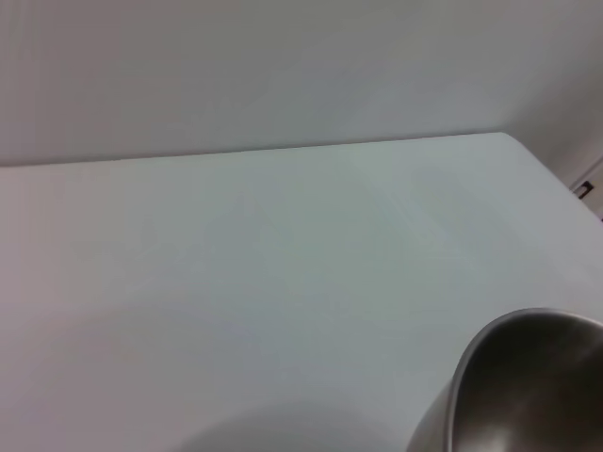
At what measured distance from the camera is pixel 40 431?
0.899 feet

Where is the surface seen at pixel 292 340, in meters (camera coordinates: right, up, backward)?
(-0.002, -0.073, -0.375)

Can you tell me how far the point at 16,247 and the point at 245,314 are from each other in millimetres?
142

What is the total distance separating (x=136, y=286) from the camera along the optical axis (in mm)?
352

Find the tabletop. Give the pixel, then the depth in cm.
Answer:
(284,283), 40.7 cm

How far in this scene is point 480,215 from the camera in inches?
23.94

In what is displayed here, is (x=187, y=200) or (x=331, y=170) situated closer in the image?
(x=187, y=200)

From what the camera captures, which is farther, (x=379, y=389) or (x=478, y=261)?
(x=478, y=261)

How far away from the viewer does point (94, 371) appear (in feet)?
0.999

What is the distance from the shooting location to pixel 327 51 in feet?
1.468

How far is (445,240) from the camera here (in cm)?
53.9

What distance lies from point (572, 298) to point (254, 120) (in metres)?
0.357

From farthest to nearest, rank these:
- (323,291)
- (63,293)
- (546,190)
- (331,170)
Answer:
(546,190), (331,170), (323,291), (63,293)

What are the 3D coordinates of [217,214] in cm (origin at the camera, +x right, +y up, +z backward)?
(-5.8, 1.1, -42.8)

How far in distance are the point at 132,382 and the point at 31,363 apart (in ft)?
0.167

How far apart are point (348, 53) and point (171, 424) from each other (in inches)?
12.21

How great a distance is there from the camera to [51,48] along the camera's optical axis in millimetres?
323

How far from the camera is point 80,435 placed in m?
0.280
